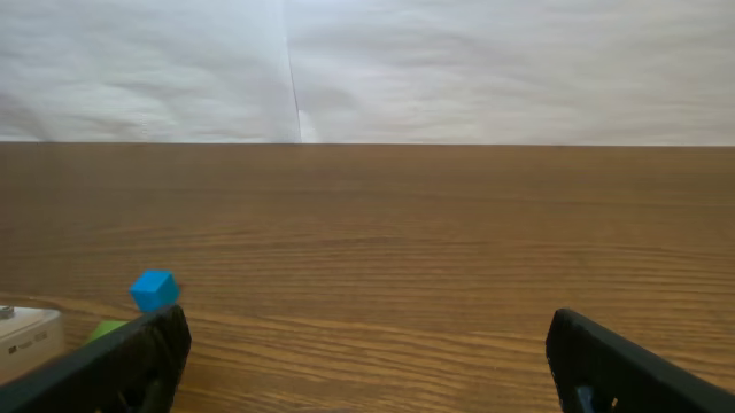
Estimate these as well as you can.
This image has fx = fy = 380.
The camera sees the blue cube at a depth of 0.330 m.
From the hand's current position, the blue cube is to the left.
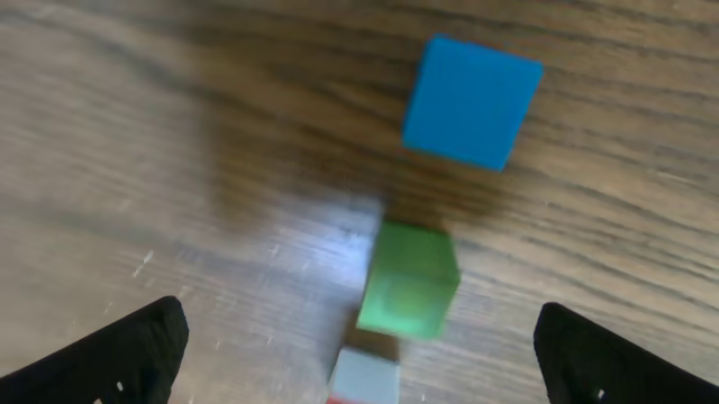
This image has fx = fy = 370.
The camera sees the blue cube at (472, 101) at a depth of 0.086 m.
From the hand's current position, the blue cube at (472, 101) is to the right.
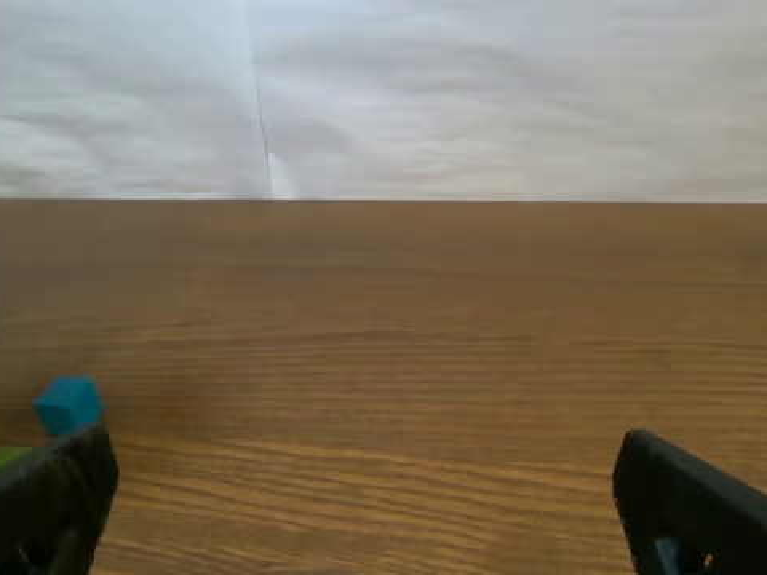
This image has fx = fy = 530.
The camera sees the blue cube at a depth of 0.329 m.
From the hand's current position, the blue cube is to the left.
